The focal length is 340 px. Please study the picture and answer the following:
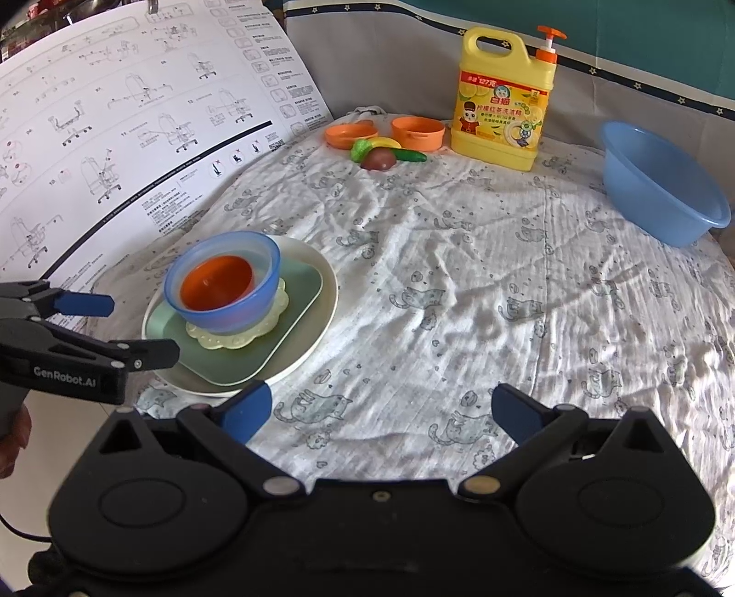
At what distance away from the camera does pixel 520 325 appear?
0.286 meters

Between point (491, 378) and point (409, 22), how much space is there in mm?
686

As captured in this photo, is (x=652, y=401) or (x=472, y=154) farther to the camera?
(x=472, y=154)

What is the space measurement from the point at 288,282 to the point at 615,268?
0.381m

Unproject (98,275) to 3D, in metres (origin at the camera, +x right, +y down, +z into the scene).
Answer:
(-0.384, -0.037, 0.345)

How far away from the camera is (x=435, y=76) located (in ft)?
1.908

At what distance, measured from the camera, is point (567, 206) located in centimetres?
43.4

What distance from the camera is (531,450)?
66mm

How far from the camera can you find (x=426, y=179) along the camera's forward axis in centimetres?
45.7

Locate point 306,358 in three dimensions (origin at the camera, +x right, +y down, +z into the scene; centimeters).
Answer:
(-5.5, 4.0, 24.4)

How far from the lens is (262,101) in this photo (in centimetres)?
56.8

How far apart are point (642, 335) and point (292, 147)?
604mm

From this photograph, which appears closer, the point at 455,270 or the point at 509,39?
the point at 455,270

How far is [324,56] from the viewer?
64.9cm

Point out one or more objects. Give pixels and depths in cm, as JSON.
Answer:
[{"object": "blue bowl", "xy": [225, 317], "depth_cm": 23.7}, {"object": "wrinkled white cloth", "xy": [460, 276], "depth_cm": 33.0}, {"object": "big assembly-instruction sheet", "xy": [115, 115], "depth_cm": 35.2}, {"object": "small orange bowl", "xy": [216, 280], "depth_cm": 27.3}]

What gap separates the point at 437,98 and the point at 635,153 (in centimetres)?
42.2

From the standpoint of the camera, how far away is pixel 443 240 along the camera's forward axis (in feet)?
1.196

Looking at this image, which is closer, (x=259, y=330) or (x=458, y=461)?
(x=458, y=461)
